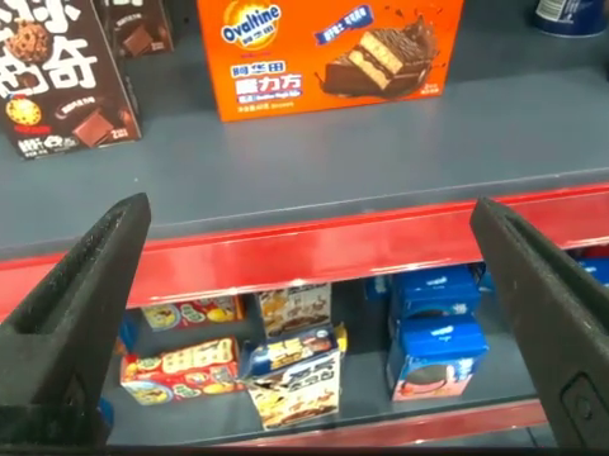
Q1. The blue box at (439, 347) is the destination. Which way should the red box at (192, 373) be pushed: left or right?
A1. right

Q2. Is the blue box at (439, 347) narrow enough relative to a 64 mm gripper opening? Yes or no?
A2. no

